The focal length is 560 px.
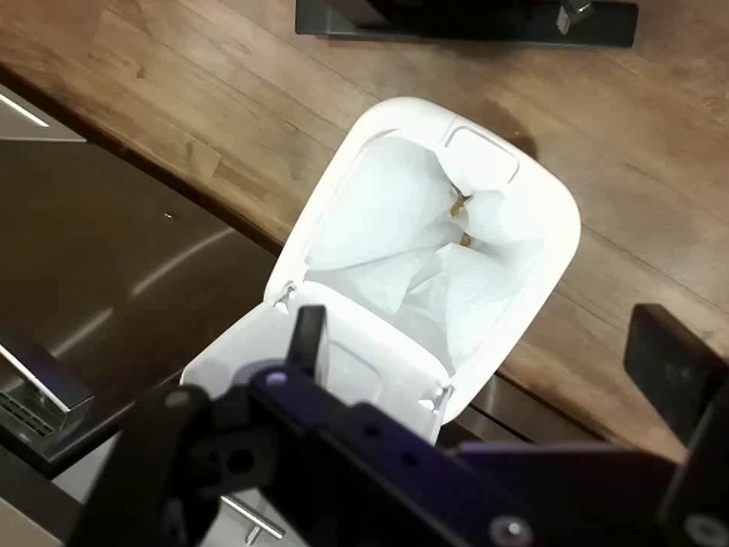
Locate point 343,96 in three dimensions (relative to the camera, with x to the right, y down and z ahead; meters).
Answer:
(-0.046, -0.393, 1.241)

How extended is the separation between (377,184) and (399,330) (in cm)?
20.9

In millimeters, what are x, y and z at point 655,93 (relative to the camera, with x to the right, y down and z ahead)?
(580, -358, 1099)

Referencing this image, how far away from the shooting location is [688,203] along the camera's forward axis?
1.129m

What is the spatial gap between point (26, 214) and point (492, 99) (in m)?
0.898

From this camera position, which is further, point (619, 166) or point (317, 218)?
point (619, 166)

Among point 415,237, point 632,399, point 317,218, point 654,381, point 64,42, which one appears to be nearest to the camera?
point 654,381

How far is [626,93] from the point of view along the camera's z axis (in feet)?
3.646

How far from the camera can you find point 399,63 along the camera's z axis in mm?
1202

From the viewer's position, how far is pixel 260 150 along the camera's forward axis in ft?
4.307

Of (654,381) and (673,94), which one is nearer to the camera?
(654,381)

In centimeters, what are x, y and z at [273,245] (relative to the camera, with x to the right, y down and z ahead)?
(-21.8, -6.7, 134.9)

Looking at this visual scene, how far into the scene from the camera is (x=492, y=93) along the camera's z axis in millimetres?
1175

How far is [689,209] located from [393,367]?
779mm

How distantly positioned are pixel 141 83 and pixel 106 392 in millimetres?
953

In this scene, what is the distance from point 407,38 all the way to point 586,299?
0.682 metres

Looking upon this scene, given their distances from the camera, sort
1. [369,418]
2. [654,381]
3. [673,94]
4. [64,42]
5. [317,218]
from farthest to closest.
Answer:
[64,42] → [673,94] → [317,218] → [654,381] → [369,418]

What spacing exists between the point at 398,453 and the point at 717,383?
0.080 meters

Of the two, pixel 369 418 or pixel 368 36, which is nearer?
pixel 369 418

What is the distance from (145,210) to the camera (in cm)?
112.1

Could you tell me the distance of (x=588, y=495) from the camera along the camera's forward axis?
0.281ft

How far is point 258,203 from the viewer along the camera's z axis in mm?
1337

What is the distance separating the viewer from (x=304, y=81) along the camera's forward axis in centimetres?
125.5
